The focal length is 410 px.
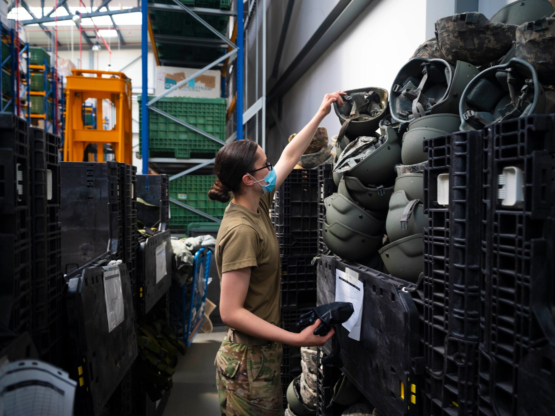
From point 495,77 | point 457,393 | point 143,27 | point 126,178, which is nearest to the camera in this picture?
point 457,393

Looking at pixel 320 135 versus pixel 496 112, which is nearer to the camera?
pixel 496 112

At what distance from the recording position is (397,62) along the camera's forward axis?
340 cm

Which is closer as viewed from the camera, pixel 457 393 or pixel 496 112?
pixel 457 393

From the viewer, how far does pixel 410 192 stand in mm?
1503

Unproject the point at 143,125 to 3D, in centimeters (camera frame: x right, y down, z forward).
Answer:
(-180, -111, 550)

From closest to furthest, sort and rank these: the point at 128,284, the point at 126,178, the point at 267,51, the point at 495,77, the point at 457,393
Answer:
the point at 457,393, the point at 495,77, the point at 128,284, the point at 126,178, the point at 267,51

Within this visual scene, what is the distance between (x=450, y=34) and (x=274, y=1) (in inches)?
276

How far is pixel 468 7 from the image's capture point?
2.50 meters

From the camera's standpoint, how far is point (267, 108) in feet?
32.0

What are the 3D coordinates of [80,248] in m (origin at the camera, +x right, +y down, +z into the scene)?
(-1.07, 0.22, 2.23)

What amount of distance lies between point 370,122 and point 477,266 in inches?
40.1

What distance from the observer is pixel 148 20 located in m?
5.62

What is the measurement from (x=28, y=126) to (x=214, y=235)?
4.12 m

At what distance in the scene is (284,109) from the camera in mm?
8634

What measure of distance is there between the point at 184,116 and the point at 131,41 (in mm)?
11148

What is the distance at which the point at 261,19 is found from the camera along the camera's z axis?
23.8 feet

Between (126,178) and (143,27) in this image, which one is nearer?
(126,178)

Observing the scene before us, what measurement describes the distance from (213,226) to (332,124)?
2.05 metres

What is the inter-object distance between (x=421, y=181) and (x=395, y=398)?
734 millimetres

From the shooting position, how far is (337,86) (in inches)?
205

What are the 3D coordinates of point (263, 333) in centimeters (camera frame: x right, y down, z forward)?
(-5, 45, 147)

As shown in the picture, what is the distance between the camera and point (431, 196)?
4.09ft
